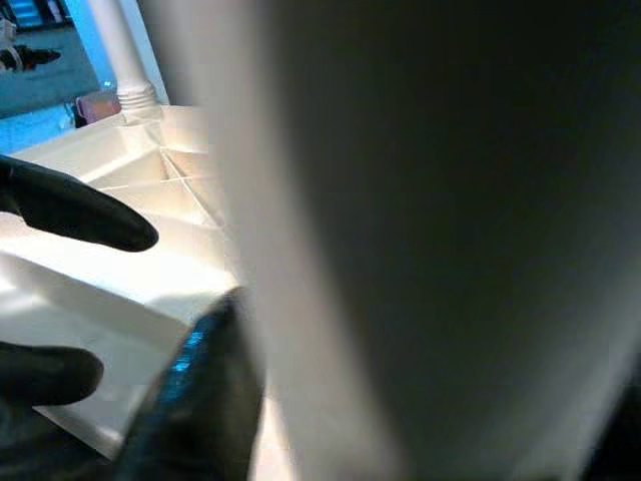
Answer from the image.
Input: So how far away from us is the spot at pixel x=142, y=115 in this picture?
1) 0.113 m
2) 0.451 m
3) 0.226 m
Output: 2
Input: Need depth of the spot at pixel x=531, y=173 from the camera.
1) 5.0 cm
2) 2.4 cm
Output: 1
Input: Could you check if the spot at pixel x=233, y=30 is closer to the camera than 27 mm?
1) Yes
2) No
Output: 2
